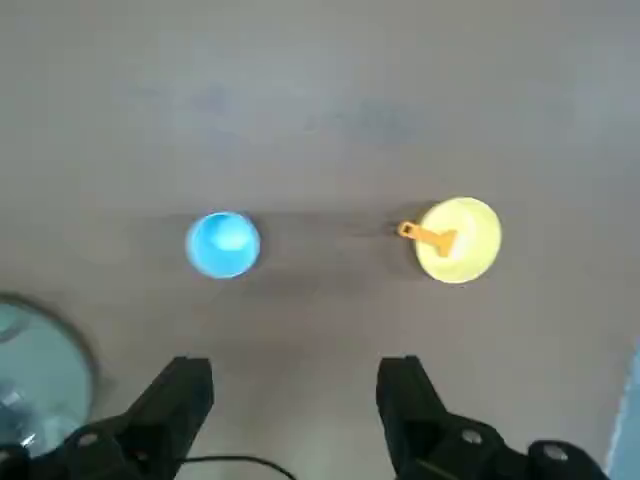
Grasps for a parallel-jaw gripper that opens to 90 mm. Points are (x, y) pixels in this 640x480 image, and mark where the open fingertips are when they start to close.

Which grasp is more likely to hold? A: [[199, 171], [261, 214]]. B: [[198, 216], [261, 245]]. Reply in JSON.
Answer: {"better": "B", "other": "misses"}

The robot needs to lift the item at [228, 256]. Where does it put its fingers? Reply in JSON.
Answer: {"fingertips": [[196, 220], [260, 248]]}

